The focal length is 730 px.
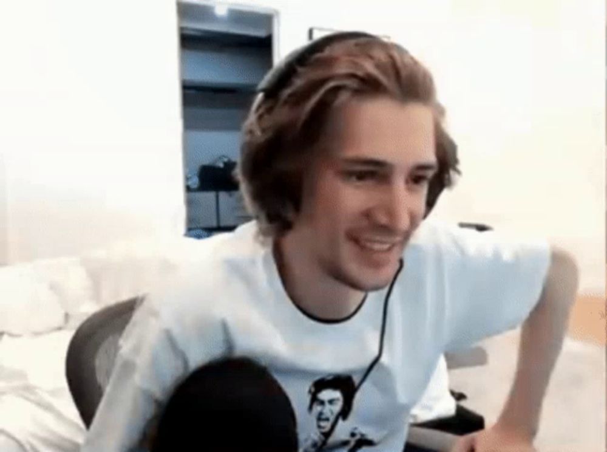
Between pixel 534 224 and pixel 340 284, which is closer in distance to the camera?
pixel 534 224

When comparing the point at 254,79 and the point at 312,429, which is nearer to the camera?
the point at 312,429

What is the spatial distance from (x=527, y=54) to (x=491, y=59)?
0.08 metres

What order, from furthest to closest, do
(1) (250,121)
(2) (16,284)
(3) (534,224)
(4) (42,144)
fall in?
1. (4) (42,144)
2. (2) (16,284)
3. (1) (250,121)
4. (3) (534,224)

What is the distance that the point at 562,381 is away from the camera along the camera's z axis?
342mm

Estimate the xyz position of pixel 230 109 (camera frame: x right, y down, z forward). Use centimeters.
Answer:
(-17, -27, 171)

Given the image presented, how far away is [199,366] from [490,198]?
0.26 metres

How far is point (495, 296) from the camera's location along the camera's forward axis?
68 cm

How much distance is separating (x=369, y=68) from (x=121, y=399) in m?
0.32

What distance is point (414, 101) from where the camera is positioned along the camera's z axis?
559 millimetres

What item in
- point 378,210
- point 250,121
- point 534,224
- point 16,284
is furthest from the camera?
point 16,284

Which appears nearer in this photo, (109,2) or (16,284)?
(16,284)

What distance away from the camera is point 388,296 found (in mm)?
665

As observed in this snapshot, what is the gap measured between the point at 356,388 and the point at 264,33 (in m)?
1.37

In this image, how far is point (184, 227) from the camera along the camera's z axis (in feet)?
6.21

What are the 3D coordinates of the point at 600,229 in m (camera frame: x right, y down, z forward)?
(0.09, 0.00, 0.22)

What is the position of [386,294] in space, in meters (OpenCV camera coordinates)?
(0.08, 0.06, 0.66)

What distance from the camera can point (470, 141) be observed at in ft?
1.62

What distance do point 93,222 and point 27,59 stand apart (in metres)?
0.41

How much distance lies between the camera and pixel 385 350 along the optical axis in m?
0.66

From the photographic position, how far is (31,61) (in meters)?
1.69

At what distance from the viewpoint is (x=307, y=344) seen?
0.62 metres

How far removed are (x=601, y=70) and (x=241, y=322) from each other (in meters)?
0.40
